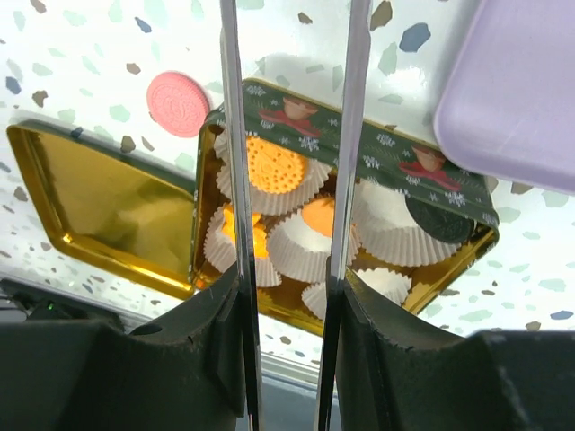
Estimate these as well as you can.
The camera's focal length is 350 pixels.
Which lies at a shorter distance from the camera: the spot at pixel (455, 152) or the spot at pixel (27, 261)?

the spot at pixel (455, 152)

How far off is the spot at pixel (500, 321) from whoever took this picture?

That's 307 millimeters.

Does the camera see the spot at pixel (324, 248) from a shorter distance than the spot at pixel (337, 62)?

no

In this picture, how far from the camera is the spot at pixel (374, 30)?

Its depth is about 181 millimeters.

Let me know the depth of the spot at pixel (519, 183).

217 millimeters.

